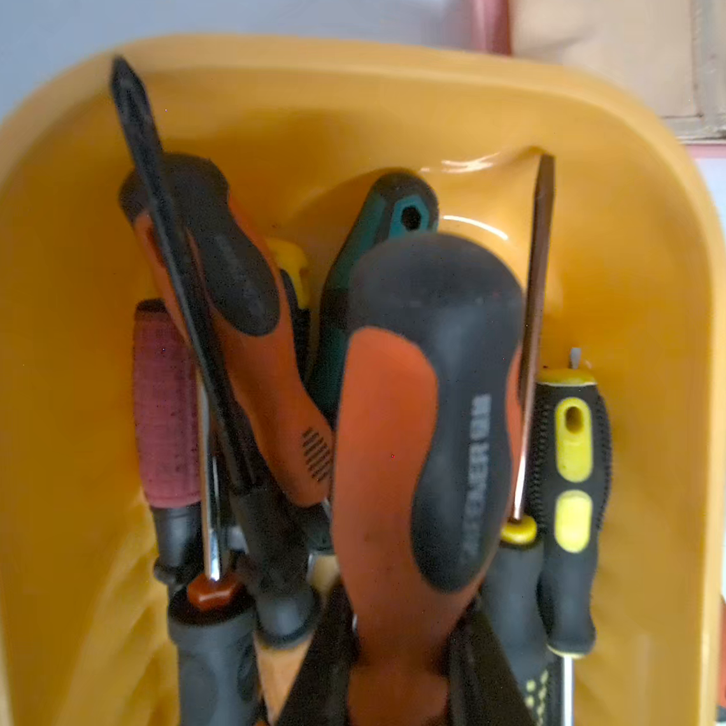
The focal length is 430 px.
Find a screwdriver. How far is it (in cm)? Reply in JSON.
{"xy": [427, 429], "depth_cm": 5.9}
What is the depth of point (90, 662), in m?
0.10
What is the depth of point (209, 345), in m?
0.09
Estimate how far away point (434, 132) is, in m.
0.10
